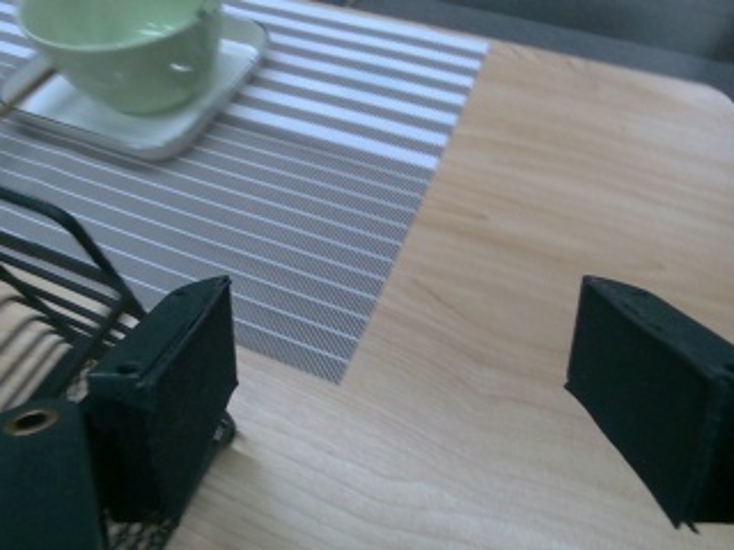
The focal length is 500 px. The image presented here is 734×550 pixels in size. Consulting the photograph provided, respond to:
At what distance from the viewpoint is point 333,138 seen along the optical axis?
327 mm

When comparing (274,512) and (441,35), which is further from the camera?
(441,35)

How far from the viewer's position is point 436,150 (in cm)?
32.2

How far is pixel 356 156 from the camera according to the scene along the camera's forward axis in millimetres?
318

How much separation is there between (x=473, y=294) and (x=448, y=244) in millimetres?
35

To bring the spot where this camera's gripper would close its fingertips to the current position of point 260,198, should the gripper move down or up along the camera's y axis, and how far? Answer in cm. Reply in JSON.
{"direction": "up", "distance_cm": 5.5}

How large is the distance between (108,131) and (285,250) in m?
0.16

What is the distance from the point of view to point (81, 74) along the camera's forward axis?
0.950 feet

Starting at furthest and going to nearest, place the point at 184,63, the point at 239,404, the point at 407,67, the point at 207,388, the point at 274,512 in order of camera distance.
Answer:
1. the point at 407,67
2. the point at 184,63
3. the point at 239,404
4. the point at 274,512
5. the point at 207,388

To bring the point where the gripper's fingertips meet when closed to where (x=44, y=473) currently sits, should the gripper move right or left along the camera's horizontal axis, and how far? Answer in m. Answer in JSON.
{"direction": "left", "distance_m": 0.043}

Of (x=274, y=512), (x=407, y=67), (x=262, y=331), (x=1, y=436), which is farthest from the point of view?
(x=407, y=67)

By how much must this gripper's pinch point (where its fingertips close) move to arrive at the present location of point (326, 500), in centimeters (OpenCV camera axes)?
(-2.4, 8.6, 9.5)

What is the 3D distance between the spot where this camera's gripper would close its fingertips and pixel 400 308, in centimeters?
14.6

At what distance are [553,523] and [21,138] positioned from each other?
0.39m

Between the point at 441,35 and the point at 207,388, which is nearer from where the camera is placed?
the point at 207,388

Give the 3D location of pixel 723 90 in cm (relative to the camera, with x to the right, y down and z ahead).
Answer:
(91.2, -47.3, 127.6)

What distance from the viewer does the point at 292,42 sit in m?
0.39

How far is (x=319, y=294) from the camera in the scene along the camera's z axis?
26.2 cm

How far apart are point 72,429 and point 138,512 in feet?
0.06

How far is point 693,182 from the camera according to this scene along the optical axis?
1.007ft

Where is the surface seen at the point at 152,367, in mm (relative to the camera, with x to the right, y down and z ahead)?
(-29, 13, 68)

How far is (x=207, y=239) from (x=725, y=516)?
10.23 inches

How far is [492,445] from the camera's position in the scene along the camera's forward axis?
220 millimetres

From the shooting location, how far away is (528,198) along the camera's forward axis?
299 millimetres

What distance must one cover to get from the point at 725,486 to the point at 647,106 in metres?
0.34

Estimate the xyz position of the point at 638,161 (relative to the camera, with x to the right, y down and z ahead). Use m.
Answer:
(0.173, -0.072, 0.317)

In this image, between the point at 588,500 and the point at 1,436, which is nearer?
the point at 1,436
